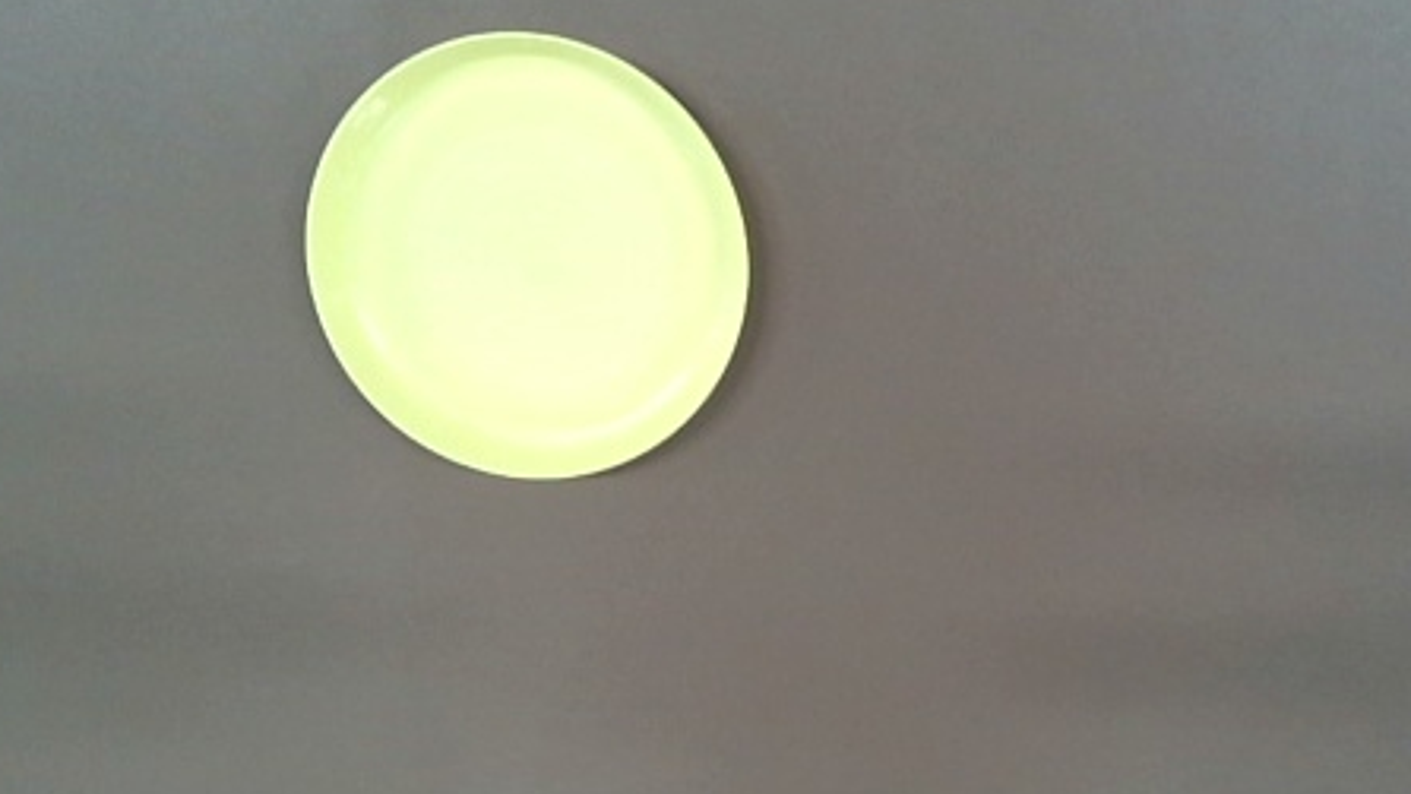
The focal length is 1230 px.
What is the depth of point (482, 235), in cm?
52.4
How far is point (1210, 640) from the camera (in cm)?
58.8
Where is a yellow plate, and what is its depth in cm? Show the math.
Pixel: (529, 248)
Endpoints: (528, 36), (528, 476)
Size in the image = 476 - 36 = 440 px
True size ≈ 18.5 cm
Distance = focal length × true size / size in the image = 1230 × 18.5 / 440 = 51.7 cm
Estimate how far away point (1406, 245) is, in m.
0.529
